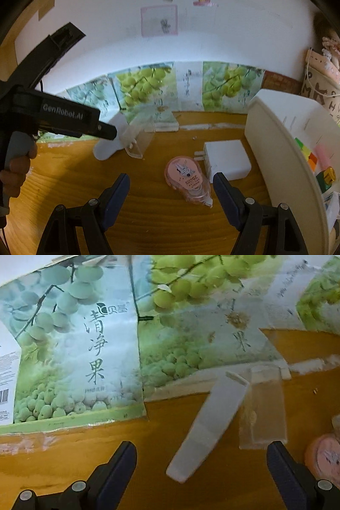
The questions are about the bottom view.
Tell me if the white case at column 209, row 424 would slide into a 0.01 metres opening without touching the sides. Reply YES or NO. NO
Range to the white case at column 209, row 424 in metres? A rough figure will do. 0.13 metres
